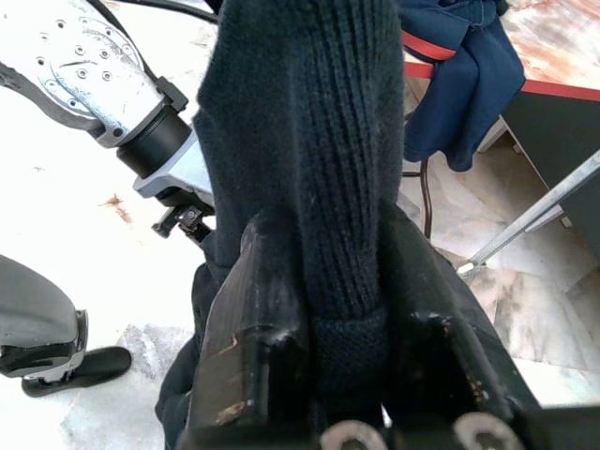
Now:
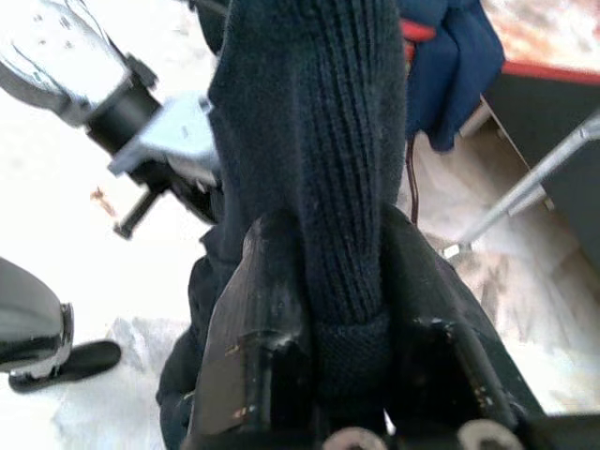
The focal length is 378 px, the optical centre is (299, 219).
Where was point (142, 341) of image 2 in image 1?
[152, 349]
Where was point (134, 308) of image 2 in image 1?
[146, 316]
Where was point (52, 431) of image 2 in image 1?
[62, 436]
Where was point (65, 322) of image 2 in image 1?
[79, 329]
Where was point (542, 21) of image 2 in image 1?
[561, 38]
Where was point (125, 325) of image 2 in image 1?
[136, 332]
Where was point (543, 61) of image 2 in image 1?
[562, 79]
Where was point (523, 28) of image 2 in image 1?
[542, 46]
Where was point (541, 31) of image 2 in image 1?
[560, 49]
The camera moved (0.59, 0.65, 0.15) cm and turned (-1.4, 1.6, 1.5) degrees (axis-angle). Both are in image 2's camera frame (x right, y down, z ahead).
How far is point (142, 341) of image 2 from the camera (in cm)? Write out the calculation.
Match in image 1: (152, 349)
Lens distortion: small
With the camera's turn undone = (152, 349) rotated by (1.4, -1.6, -1.5) degrees = (144, 344)
Disparity in y = 344 - 341 = 3 px, too small to triangulate
Depth: about 87.1 cm
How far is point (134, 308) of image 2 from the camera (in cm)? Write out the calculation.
Match in image 1: (146, 316)
Lens distortion: small
With the camera's turn undone = (146, 316) rotated by (1.4, -1.6, -1.5) degrees = (137, 311)
Disparity in x = 137 - 134 = 3 px, too small to triangulate
Depth: about 89.9 cm
